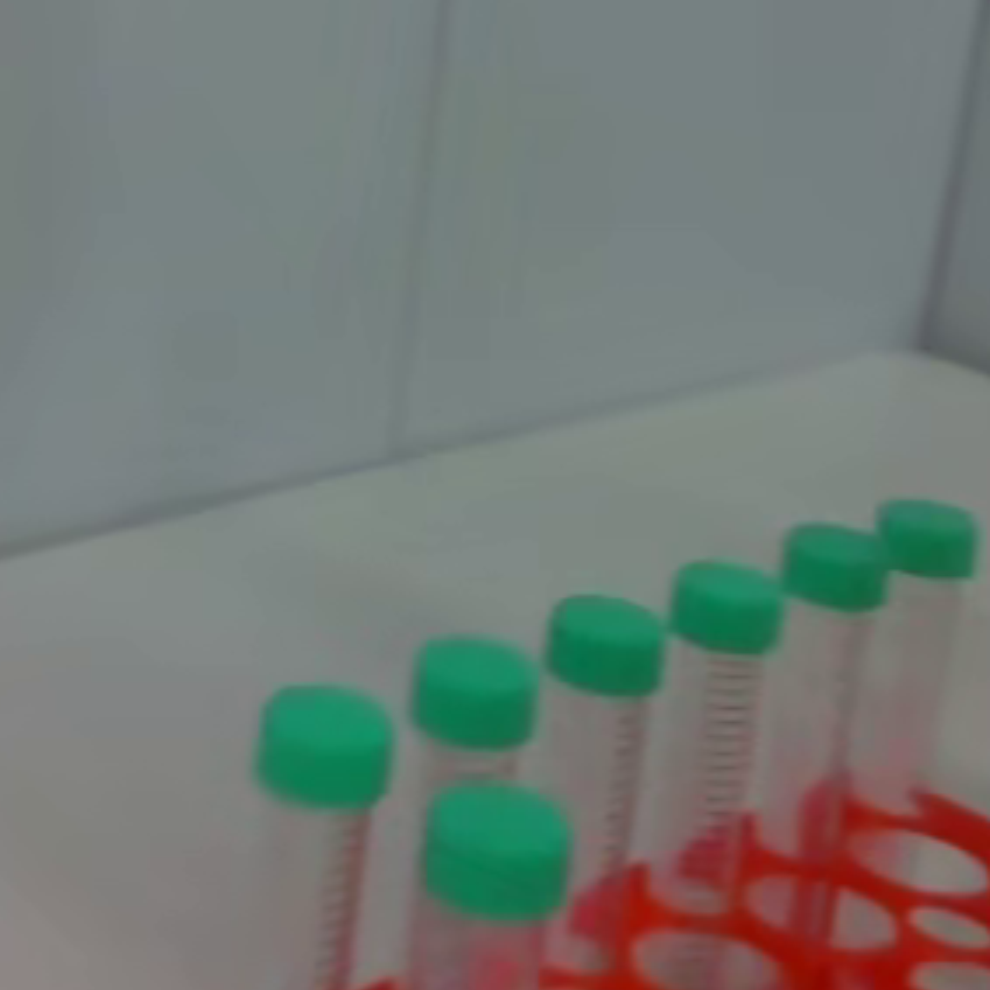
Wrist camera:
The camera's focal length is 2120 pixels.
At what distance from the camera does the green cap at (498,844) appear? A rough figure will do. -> 12 in.
